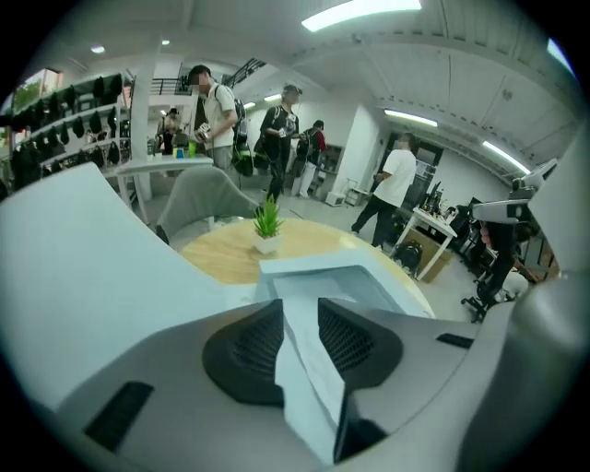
Q: Does the camera see point column 395, row 169 at a greater distance than point column 365, row 217?
(1) No (2) Yes
A: (1)
Q: Given point column 353, row 166 and point column 356, row 129, return the one closer to the camera.
(1) point column 356, row 129 (2) point column 353, row 166
A: (1)
Q: Which of point column 392, row 182 and point column 320, row 180 is the camera farther from?
(1) point column 320, row 180 (2) point column 392, row 182
A: (1)
Q: Measure the straight-line distance from point column 356, row 129 to point column 320, row 180.
(1) 2.27 metres (2) 1.47 metres
A: (2)
Q: Estimate how far from the lens point column 234, row 304 is.
(1) 0.21 metres (2) 0.13 metres (3) 0.33 metres
A: (1)
Q: How much distance lies between point column 392, row 182 and point column 395, row 169, point to point?
(1) 0.24 metres (2) 0.16 metres (3) 0.50 metres (4) 0.35 metres
A: (2)
